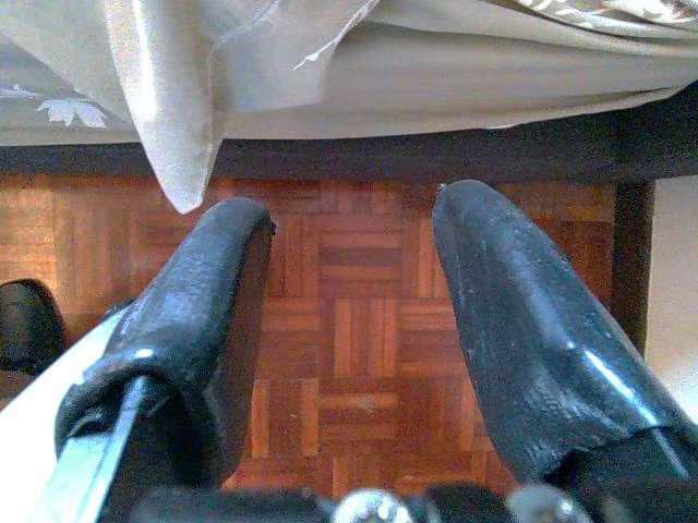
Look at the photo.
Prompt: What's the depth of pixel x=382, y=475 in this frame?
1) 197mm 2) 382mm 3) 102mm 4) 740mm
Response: 4

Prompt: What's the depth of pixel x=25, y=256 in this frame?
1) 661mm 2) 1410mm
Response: 1

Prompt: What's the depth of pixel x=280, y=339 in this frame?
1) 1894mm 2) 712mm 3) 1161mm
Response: 2

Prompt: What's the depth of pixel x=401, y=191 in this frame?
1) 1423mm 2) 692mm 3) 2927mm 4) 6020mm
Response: 2

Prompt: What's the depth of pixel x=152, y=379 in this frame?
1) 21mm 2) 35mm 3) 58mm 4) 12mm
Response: 3

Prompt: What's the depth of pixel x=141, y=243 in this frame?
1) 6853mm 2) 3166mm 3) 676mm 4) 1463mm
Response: 3

